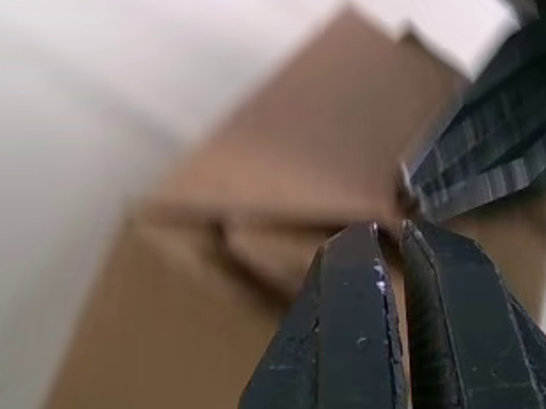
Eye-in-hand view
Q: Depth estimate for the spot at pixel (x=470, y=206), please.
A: 11.0 cm
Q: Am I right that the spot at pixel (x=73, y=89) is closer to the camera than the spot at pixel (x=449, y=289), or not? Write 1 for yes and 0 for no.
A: 0
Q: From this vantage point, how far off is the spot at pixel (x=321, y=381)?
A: 6.4 cm
